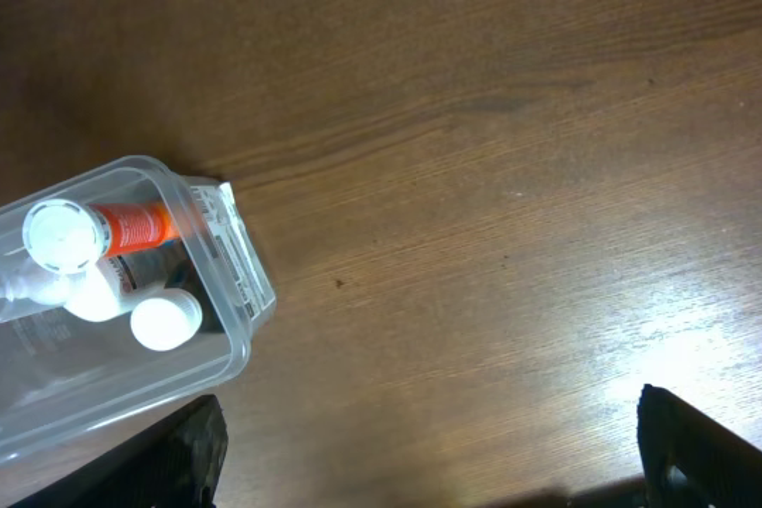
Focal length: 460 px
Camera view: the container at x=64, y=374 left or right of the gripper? left
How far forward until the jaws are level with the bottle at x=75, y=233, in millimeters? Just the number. 117
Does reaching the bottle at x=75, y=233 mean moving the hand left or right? left
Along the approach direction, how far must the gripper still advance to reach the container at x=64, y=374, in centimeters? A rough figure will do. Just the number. 22
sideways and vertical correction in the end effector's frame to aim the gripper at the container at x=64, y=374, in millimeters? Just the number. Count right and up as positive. -285, -173
